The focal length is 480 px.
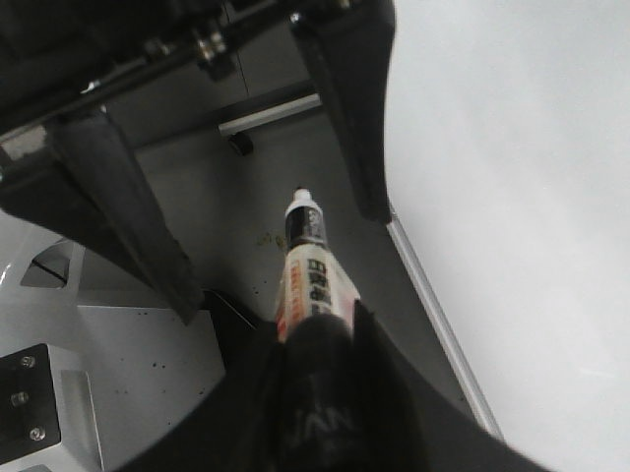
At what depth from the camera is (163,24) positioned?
114mm

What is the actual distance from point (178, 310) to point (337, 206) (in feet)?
3.453

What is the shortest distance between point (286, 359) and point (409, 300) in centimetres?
104.8

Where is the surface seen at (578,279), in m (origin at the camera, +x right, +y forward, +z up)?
(0.179, 0.328, -0.037)

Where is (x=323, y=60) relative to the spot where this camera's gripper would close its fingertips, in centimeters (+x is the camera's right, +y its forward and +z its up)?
(0.0, 2.0, 7.8)

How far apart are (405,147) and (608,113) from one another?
0.570 feet

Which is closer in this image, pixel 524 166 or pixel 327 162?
pixel 524 166

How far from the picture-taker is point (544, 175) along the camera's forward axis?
0.343 m

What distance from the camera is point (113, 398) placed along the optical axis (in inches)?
22.94

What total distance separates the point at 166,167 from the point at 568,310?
1.133 m

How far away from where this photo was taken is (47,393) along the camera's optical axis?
1.138 feet

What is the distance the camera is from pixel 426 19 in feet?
1.376

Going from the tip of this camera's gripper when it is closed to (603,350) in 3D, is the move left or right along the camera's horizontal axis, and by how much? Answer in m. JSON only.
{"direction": "right", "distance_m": 0.186}

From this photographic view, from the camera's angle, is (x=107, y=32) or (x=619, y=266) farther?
(x=619, y=266)

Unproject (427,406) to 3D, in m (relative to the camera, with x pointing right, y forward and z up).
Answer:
(0.018, 0.076, -0.028)

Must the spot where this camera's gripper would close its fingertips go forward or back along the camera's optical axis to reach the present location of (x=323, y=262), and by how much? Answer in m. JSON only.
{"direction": "forward", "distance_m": 0.040}

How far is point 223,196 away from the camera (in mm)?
1256

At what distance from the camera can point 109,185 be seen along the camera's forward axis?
14.3 centimetres

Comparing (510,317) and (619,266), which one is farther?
(510,317)

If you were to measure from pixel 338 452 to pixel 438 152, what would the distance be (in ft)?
1.236

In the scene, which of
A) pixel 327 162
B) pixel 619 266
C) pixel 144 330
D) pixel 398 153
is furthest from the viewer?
pixel 327 162

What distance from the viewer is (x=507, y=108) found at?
1.193 ft

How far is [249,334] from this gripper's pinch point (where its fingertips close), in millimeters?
922

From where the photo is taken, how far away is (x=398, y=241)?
1.526ft

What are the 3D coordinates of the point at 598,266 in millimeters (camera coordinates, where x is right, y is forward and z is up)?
(186, 317, -27)

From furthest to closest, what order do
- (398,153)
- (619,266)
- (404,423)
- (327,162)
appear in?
(327,162) → (398,153) → (619,266) → (404,423)

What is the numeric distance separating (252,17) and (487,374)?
0.353 meters
